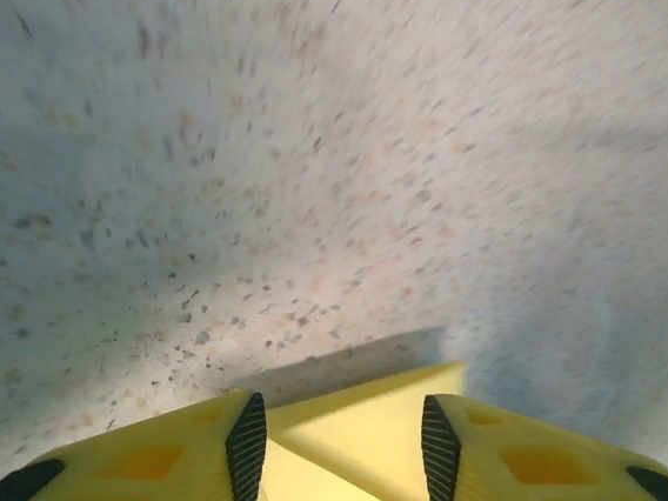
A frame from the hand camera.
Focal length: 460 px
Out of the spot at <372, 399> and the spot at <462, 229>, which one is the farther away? spot at <462, 229>
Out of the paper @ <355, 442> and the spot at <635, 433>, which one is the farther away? spot at <635, 433>
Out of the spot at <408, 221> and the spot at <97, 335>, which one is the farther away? spot at <408, 221>
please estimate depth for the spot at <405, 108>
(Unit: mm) 144
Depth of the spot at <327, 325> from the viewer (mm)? 137
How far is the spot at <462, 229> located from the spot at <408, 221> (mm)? 28
